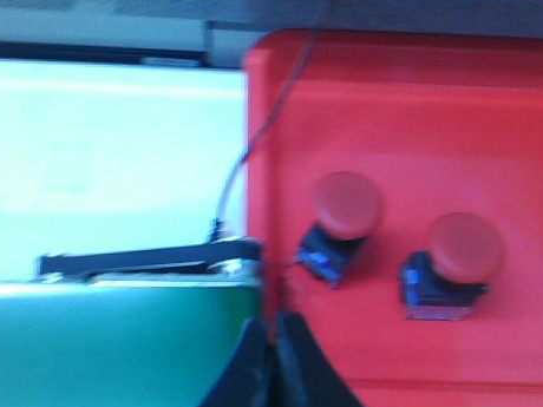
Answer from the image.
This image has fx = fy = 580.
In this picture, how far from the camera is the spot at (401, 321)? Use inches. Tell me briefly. 13.6 inches, roughly.
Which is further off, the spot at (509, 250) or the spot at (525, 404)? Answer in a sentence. The farther one is the spot at (509, 250).
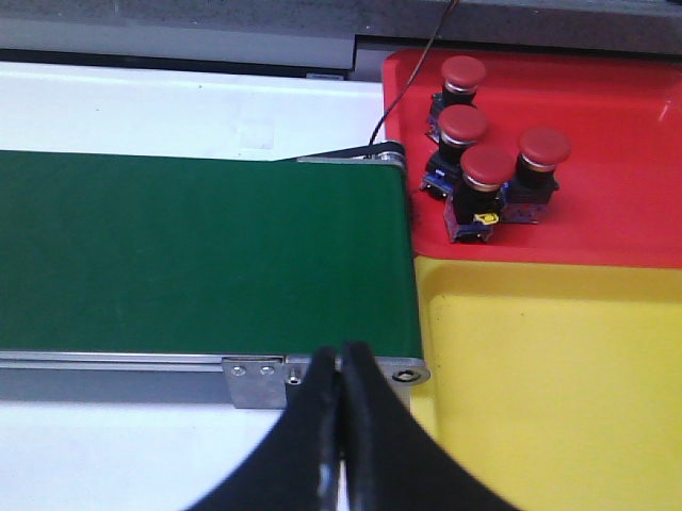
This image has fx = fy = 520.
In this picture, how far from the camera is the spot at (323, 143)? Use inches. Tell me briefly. 19.3 inches, roughly.
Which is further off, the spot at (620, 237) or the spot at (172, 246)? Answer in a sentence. The farther one is the spot at (620, 237).
